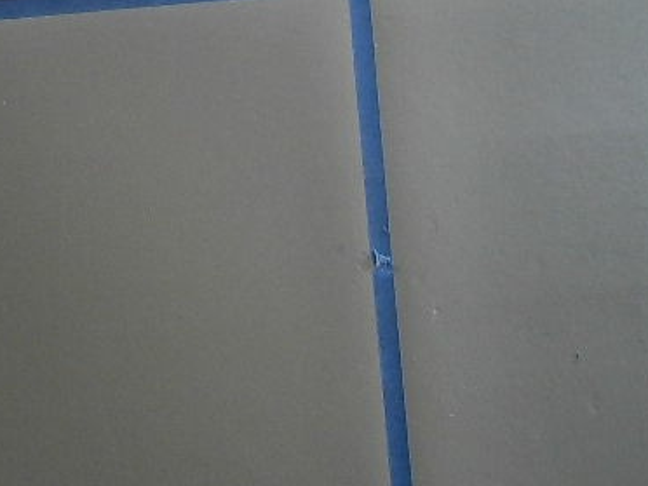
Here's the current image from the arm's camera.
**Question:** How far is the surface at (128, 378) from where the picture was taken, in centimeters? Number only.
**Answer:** 37.6

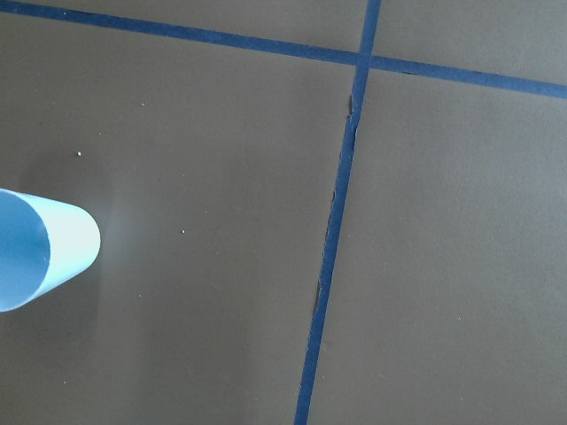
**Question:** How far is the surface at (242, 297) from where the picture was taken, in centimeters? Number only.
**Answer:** 33.0

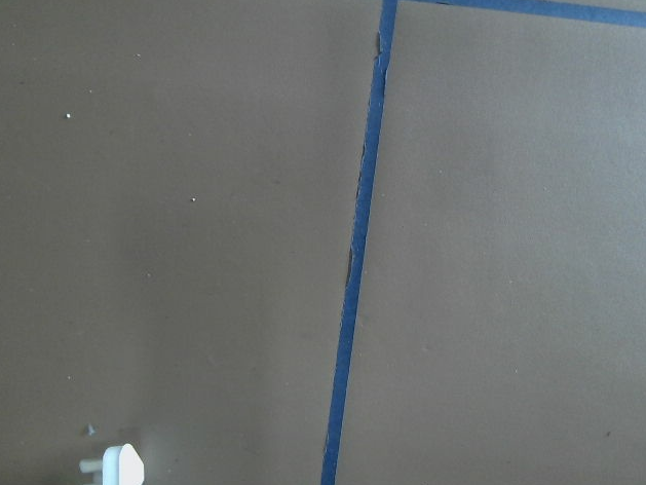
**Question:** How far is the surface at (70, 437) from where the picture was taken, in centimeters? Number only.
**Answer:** 34.9

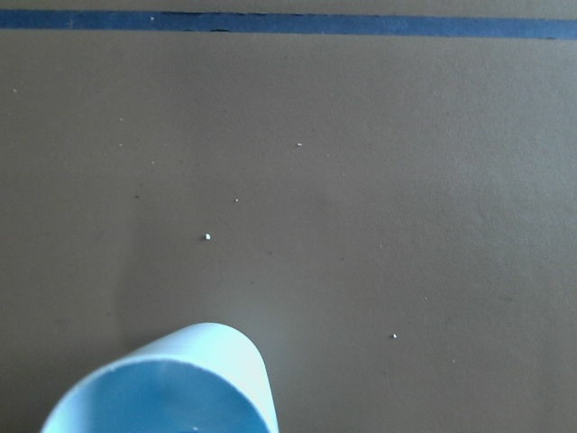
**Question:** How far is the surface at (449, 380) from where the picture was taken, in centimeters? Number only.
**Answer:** 21.1

